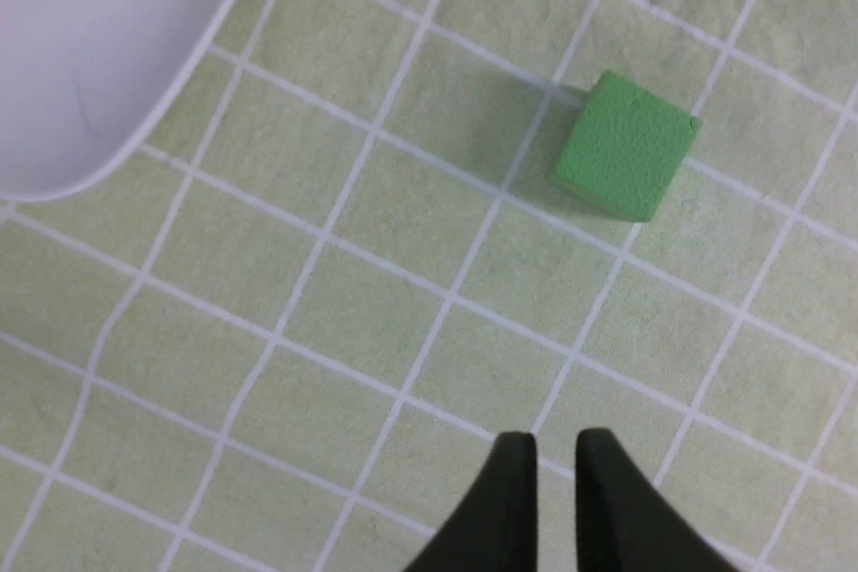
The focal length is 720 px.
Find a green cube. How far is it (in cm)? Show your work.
Location: (633, 132)
Edge pixels: (594, 204), (653, 95)
Apparent size = √((653 − 594)² + (204 − 95)²) = 124 px
Actual size ≈ 3.7 cm
Depth = focal length × actual size ÷ apparent size = 720 × 3.7 ÷ 124 = 21.5 cm
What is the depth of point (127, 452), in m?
0.259
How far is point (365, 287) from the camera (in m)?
0.258
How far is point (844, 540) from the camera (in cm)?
27.3
